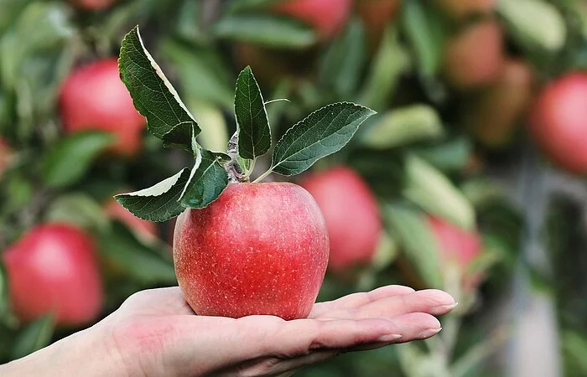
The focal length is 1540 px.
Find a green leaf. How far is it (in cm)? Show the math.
Location: (151, 88)
Edge pixels: (123, 39), (196, 134)
Apparent size = √((196 - 123)² + (134 - 39)²) = 120 px
Real size ≈ 6.1 cm
Depth = focal length · real size / apparent size = 1540 · 6.1 / 120 = 78.3 cm
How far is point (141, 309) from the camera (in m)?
0.846
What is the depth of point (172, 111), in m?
0.791
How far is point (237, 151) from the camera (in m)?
0.820
